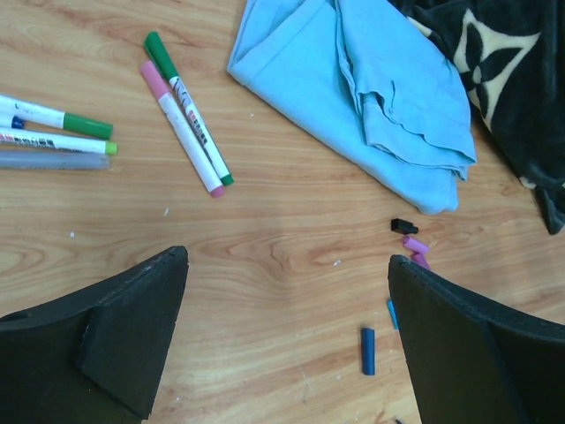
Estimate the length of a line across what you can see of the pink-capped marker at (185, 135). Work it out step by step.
Physical size ≈ 12.4 cm
Edges: (144, 62), (220, 196)
Size in the image = √((220 - 144)² + (196 - 62)²) = 154 px
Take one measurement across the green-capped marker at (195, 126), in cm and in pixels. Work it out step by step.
Physical size ≈ 14.0 cm
Edges: (148, 34), (226, 185)
Size in the image = √((226 - 148)² + (185 - 34)²) = 170 px
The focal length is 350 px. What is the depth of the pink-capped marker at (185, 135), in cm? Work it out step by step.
Depth = focal length × physical size / size in the image = 350 × 12.4 / 154 = 28.2 cm
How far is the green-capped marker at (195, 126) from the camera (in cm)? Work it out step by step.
Depth = focal length × physical size / size in the image = 350 × 14.0 / 170 = 28.8 cm
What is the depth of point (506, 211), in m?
0.52
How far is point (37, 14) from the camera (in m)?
0.25
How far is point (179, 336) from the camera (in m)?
0.25
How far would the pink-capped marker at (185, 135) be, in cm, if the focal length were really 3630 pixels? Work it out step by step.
Depth = focal length × physical size / size in the image = 3630 × 12.4 / 154 = 292.3 cm
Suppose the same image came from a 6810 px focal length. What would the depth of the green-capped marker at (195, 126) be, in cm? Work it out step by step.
Depth = focal length × physical size / size in the image = 6810 × 14.0 / 170 = 560.8 cm
